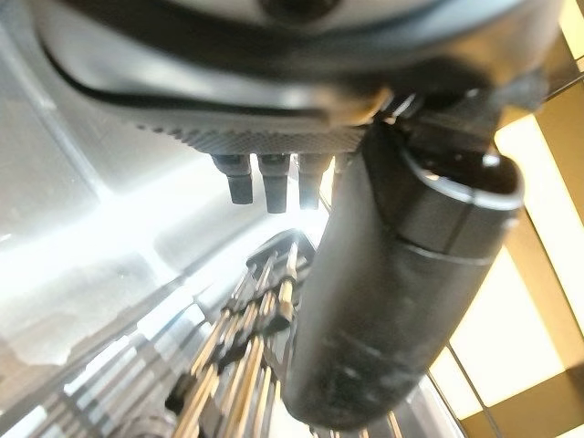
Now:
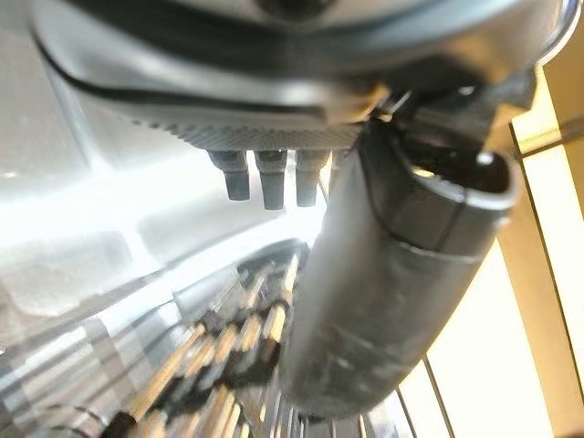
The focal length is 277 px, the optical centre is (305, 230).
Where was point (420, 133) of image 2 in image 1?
on the gripper
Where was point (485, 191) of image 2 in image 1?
on the gripper
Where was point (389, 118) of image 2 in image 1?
on the gripper
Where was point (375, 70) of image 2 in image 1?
on the gripper
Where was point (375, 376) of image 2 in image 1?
on the gripper
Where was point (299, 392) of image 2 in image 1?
on the gripper
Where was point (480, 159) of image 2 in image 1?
on the gripper
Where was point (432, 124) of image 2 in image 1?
on the gripper
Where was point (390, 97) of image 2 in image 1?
on the gripper
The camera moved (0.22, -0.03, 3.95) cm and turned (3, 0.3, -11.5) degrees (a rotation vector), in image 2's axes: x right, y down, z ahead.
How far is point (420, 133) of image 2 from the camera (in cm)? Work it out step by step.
Match in image 1: it moves with the camera, so can't triangulate
Estimated depth ≈ 5.3 cm
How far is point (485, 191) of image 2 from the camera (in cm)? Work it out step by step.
Match in image 1: it moves with the camera, so can't triangulate
Estimated depth ≈ 5.1 cm
